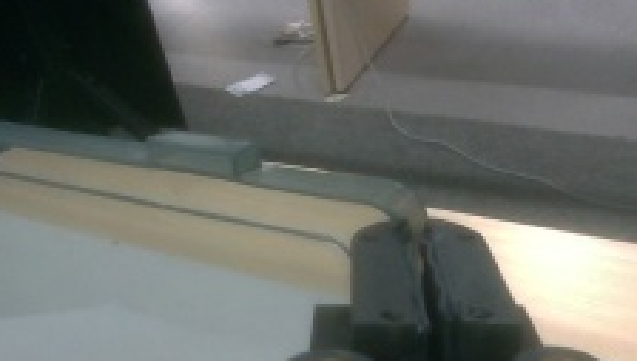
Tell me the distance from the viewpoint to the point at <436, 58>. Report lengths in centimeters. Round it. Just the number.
193
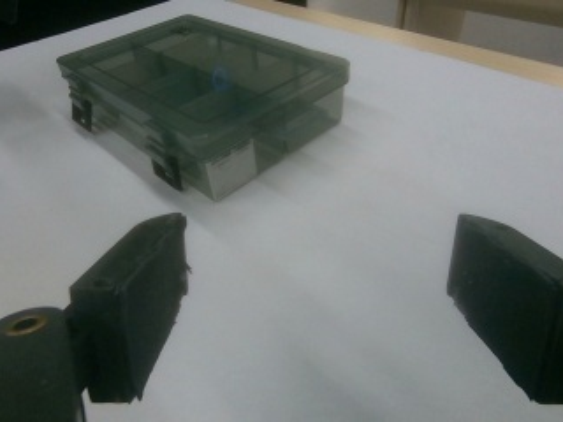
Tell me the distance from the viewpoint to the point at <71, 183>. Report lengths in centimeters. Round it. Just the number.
27
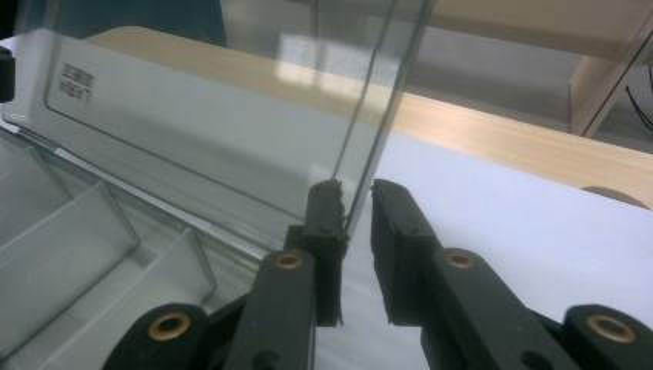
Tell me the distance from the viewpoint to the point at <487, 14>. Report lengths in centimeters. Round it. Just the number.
127
